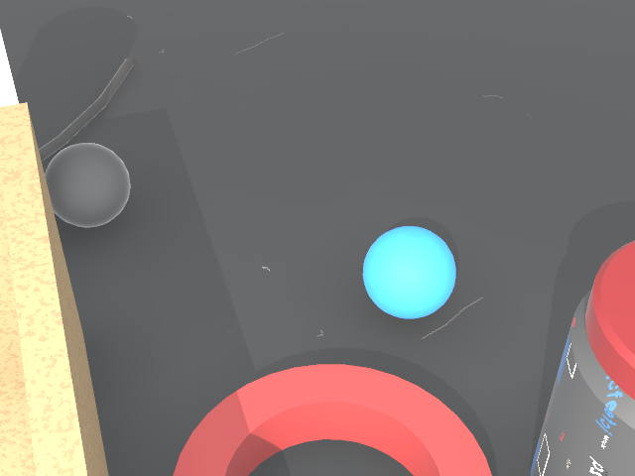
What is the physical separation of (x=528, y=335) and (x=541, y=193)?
96mm

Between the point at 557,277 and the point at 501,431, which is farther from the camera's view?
the point at 557,277

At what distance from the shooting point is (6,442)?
36.8 centimetres

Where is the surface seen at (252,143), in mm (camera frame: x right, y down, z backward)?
(-35, -50, -510)

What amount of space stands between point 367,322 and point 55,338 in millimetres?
189

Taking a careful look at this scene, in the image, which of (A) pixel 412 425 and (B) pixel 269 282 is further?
(B) pixel 269 282

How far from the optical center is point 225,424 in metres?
0.349

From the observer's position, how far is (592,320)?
0.285 meters

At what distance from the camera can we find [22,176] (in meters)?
0.301

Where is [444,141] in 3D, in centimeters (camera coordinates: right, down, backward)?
(6.8, -5.2, -51.2)

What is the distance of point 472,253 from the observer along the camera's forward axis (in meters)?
0.450

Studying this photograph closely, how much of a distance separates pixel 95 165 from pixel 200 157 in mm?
76

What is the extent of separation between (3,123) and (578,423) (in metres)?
0.210

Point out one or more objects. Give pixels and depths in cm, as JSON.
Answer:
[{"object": "ball", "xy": [409, 272], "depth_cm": 39.2}]

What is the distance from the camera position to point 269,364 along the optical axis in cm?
40.0

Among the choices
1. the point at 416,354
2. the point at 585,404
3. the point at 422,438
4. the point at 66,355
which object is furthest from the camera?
the point at 416,354

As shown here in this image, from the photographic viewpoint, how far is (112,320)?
41.8 centimetres

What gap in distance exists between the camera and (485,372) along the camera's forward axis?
398 millimetres
